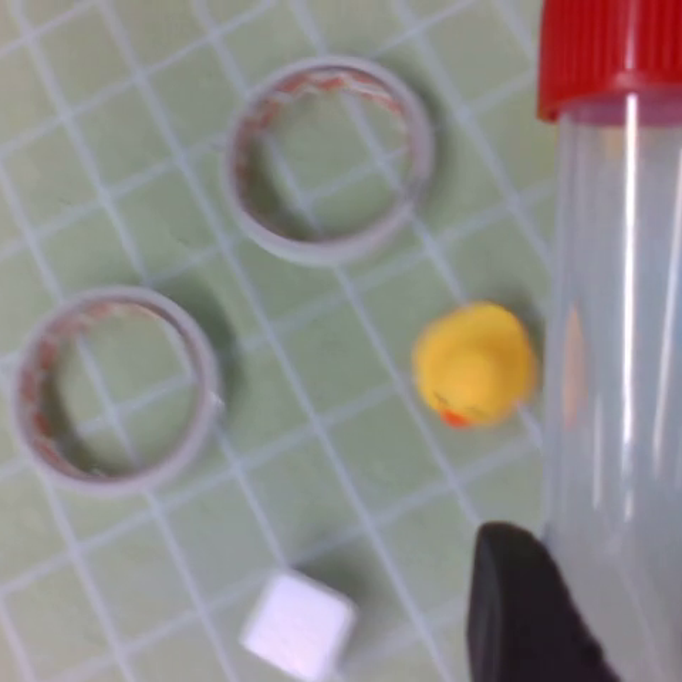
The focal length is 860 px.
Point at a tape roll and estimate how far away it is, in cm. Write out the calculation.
Pixel: (80, 313)
Edges: (14, 390), (220, 390)
Size in the image = 220 − 14 = 206 px
Physical size ≈ 9.3 cm
Distance from the camera = focal length × physical size / size in the image = 860 × 9.3 / 206 = 38.8 cm
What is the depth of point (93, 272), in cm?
40.0
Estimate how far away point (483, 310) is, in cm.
35.7
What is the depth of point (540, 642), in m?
0.084
